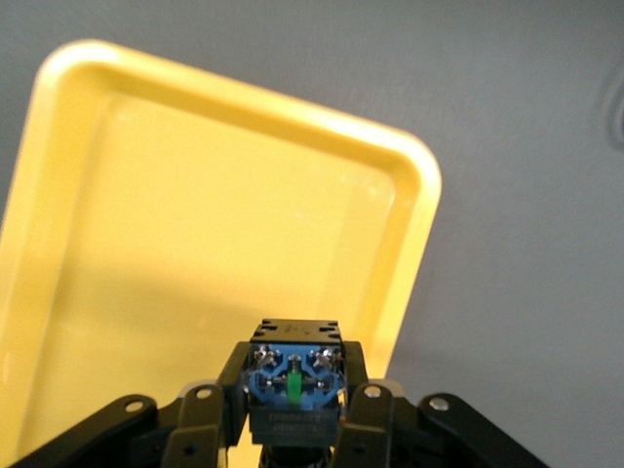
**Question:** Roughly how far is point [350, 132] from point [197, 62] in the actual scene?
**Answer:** 12.0 cm

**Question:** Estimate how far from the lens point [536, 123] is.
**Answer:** 27.4 cm

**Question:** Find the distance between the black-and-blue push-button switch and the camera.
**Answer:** 12.9 cm

